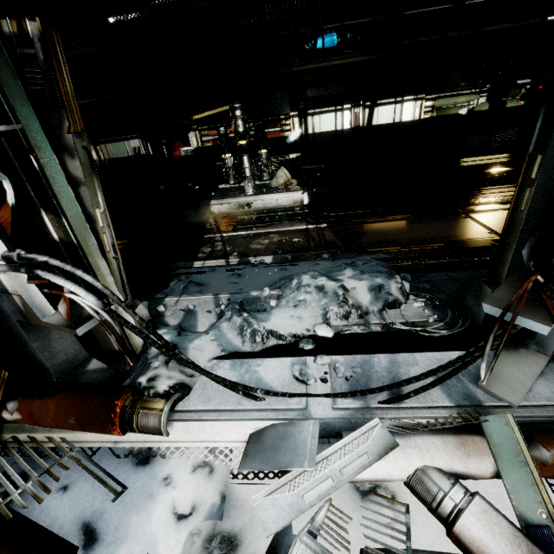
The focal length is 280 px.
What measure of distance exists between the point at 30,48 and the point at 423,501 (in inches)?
147

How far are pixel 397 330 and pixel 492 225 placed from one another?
4.59m

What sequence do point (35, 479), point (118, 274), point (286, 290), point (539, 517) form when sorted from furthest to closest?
point (286, 290), point (118, 274), point (35, 479), point (539, 517)

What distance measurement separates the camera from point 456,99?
8359 millimetres

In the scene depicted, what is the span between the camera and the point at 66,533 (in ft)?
5.82

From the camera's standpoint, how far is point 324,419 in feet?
6.64

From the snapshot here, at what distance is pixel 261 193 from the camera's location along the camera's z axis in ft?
28.1

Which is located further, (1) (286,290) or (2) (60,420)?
(1) (286,290)

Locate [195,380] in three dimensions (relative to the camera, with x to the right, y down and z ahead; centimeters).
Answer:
(-73, 92, 246)

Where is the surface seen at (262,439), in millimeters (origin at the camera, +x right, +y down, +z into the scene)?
(-102, 1155, 1972)

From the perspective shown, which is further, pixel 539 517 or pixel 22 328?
pixel 22 328

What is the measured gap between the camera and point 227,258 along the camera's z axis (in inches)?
227

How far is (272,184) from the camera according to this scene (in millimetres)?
9281

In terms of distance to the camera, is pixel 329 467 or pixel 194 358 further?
pixel 194 358

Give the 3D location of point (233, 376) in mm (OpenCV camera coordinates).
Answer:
(-389, 882, 2465)

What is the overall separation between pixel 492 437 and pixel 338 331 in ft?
4.53

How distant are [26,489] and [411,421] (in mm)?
2638

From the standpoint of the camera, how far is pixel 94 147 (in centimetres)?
977

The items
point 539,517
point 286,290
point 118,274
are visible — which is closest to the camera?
point 539,517

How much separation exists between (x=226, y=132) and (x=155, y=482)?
820 centimetres

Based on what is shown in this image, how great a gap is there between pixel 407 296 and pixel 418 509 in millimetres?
1934

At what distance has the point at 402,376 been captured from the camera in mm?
2250

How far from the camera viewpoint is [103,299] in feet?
8.24
